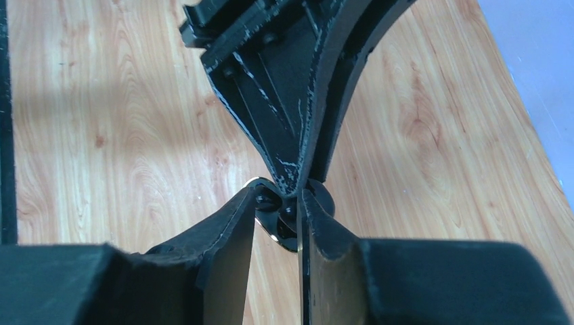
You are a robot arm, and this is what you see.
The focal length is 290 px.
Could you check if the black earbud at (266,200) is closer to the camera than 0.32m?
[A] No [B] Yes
B
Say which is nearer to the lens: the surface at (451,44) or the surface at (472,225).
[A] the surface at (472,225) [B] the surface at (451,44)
A
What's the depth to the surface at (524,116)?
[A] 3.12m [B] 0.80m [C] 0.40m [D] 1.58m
C
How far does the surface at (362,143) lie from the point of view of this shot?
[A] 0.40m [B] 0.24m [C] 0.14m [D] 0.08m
A
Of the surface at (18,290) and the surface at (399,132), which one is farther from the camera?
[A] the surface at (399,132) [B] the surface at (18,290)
A
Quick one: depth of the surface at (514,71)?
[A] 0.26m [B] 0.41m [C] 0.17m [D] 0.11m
B
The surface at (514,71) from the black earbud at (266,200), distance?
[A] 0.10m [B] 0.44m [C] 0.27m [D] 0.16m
B
